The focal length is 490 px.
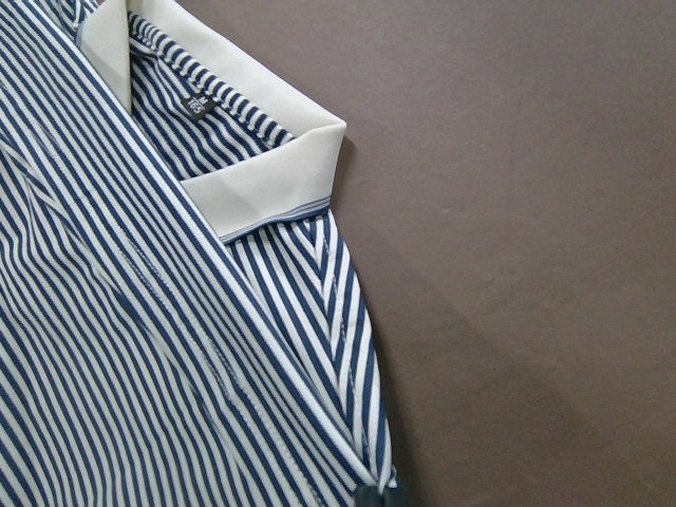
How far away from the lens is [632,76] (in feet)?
0.664

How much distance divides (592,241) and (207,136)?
0.183 m

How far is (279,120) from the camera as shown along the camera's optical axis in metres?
0.234

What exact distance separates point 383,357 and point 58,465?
0.156 m

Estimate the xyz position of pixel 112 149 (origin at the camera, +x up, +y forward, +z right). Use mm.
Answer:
(47, 223, -104)

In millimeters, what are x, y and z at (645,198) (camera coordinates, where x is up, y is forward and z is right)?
(21, 191, 120)

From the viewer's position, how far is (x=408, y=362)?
20.4 centimetres

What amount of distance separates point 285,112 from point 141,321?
4.58 inches

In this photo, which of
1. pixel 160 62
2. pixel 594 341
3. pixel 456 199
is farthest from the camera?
pixel 160 62

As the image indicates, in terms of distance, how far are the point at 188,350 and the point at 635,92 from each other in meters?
0.212

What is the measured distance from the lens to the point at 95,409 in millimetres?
218

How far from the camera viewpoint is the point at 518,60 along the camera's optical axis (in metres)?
0.217

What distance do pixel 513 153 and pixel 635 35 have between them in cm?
7.1

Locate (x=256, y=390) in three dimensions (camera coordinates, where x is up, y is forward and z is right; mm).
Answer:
(-54, 189, -32)

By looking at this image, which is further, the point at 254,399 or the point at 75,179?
the point at 75,179

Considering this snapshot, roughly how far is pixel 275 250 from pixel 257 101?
7.6cm

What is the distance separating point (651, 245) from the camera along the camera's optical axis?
18.7 centimetres

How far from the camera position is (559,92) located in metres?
0.209

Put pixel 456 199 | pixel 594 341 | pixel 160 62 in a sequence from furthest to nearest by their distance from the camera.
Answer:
pixel 160 62
pixel 456 199
pixel 594 341

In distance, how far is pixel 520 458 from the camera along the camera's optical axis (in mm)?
185

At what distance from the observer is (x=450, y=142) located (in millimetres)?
218

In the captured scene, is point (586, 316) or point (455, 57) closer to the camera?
point (586, 316)

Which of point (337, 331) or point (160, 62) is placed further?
point (160, 62)
